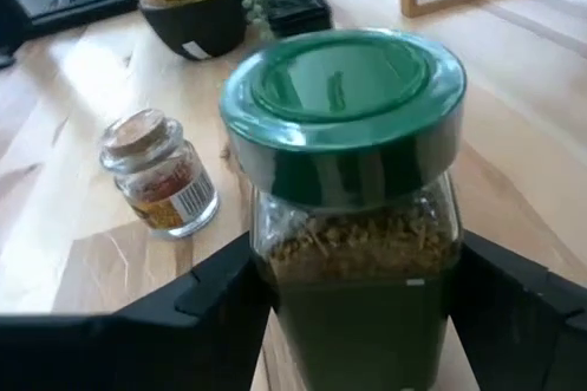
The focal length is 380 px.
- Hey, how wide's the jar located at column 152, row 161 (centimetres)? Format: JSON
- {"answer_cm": 3.8}
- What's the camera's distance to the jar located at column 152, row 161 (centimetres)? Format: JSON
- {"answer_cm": 16.9}
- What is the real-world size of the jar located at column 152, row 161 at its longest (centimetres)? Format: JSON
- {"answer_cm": 6.2}
